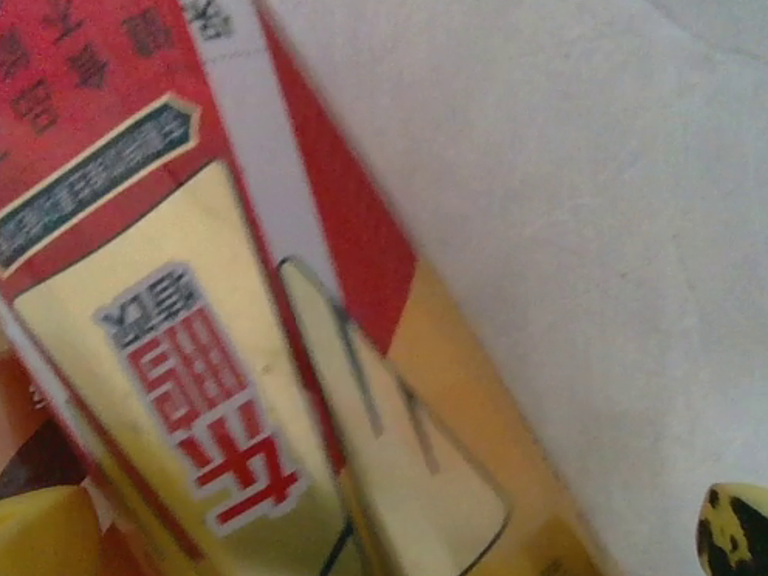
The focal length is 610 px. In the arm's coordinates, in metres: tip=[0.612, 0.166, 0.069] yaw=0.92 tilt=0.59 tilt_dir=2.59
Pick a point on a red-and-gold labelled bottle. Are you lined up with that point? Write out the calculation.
Red-and-gold labelled bottle: at (256, 349)
Spot straight below the gripper: (397, 518)
Offset right in the picture ≈ -0.015 m
Offset up in the picture ≈ 0.025 m
Picture right, in the arm's axes = (cos(yaw), sin(yaw)) = (cos(0.92), sin(0.92)) = (0.606, 0.796)
Picture up, in the arm's axes = (-sin(yaw), cos(yaw)) = (-0.796, 0.606)
Move = offset right × picture right + offset up × picture up = -0.015 × (0.606, 0.796) + 0.025 × (-0.796, 0.606) = (-0.029, 0.003) m
New position = tip + move = (0.612, 0.166) + (-0.029, 0.003) = (0.583, 0.169) m
Distance to move = √((-0.029)² + 0.003²) = 0.029 m
Lined up (within 0.02 m)? 0.029 ≥ 0.02, so no
